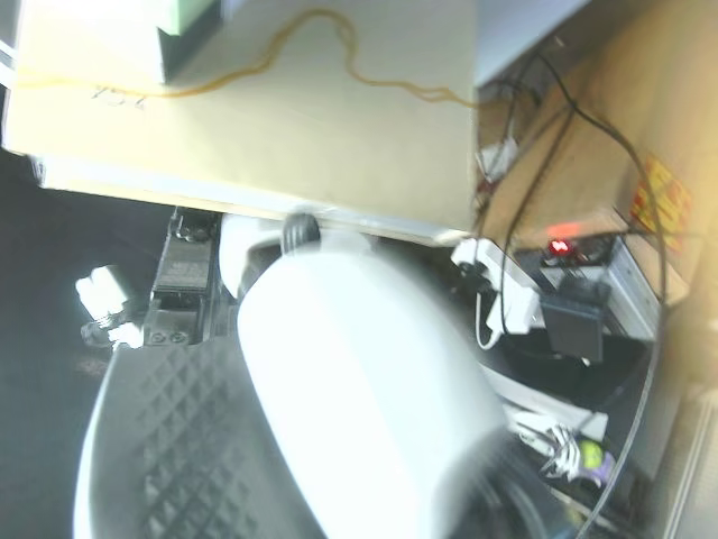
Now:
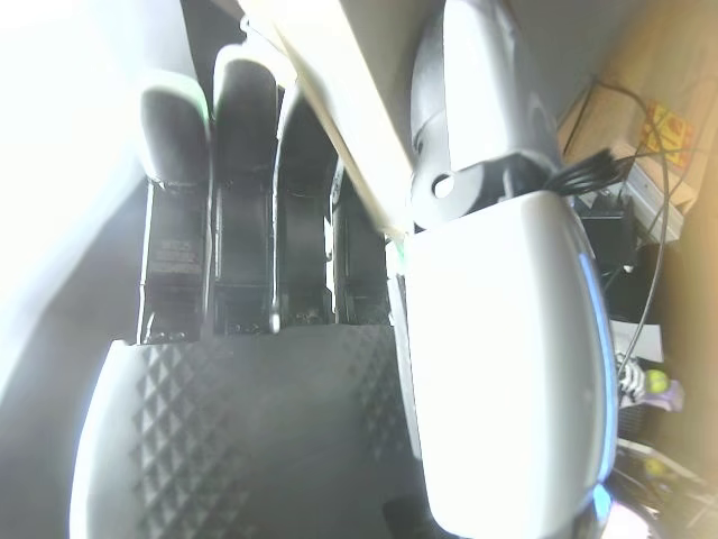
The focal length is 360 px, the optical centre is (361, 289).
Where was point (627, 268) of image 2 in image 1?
[586, 362]
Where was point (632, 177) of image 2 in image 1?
[615, 262]
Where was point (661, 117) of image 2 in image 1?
[658, 178]
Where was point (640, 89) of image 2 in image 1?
[636, 135]
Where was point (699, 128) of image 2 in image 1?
[697, 195]
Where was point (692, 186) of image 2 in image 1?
[683, 275]
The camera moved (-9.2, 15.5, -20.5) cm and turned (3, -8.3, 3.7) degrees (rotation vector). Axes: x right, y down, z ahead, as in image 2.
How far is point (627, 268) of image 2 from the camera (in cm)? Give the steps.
Match in image 1: (586, 362)
Lens distortion: too large to triangulate
Depth by eye ≈ 70.5 cm
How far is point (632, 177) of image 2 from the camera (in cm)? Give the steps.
Match in image 1: (615, 262)
Lens distortion: too large to triangulate
Depth by eye ≈ 58.6 cm
